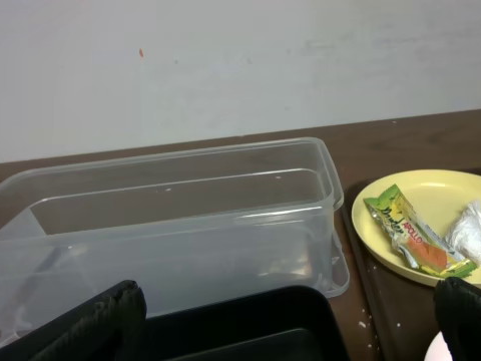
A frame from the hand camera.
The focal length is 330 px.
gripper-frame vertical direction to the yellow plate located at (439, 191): down
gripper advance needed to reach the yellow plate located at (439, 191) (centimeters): 27.4
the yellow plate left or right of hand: right
